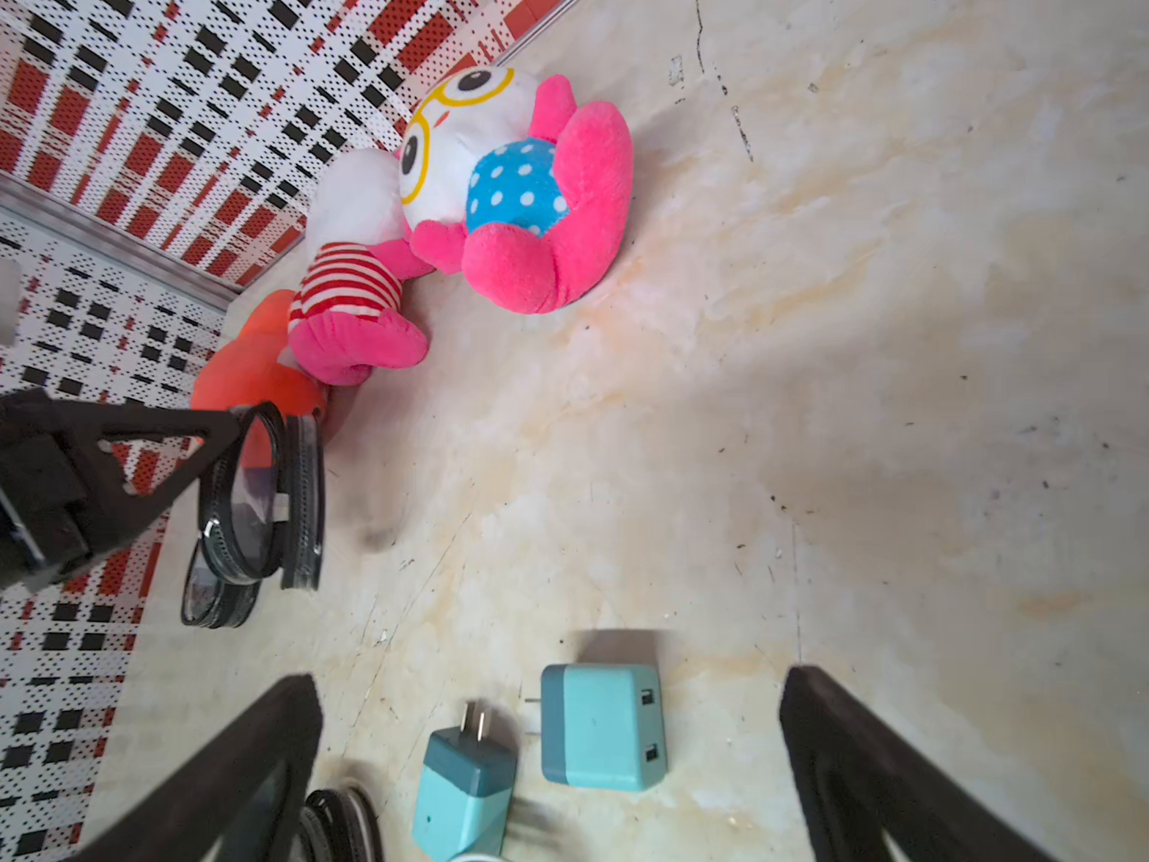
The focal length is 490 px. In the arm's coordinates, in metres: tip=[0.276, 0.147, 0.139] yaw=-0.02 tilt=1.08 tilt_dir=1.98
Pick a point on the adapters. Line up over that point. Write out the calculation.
Adapters: at (465, 794)
Going straight down, the gripper lands at: (759, 707)
Gap right in the picture ≈ -0.127 m
Gap up in the picture ≈ -0.034 m
Picture right, in the arm's axes = (cos(yaw), sin(yaw)) = (cos(-0.02), sin(-0.02)) = (1.000, -0.020)
Picture up, in the arm's axes = (-sin(yaw), cos(yaw)) = (0.020, 1.000)
Move = gap right * picture right + gap up * picture up = -0.127 * (1.000, -0.020) + (-0.034) * (0.020, 1.000) = (-0.128, -0.031) m
Target = tip + move = (0.276, 0.147) + (-0.128, -0.031) = (0.148, 0.116) m
Length of the move = sqrt((-0.128)^2 + (-0.031)^2) = 0.132 m
Lined up to begin with (within 0.02 m)? 0.132 >= 0.02, so no
